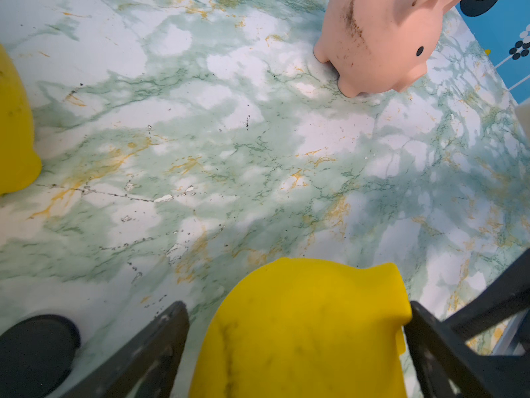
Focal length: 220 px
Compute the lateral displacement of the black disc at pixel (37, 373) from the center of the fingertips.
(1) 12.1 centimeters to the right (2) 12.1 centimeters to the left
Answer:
(2) 12.1 centimeters to the left
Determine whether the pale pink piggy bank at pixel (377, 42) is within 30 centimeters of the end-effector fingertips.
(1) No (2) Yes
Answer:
(2) Yes
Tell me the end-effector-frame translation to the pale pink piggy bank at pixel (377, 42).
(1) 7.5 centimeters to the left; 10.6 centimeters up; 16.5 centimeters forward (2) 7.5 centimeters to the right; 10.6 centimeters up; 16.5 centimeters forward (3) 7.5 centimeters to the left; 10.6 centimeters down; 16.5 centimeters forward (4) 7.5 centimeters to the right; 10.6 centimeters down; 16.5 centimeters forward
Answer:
(2) 7.5 centimeters to the right; 10.6 centimeters up; 16.5 centimeters forward
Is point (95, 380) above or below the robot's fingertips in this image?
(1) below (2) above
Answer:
(1) below
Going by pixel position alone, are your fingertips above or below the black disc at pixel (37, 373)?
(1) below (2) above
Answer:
(2) above
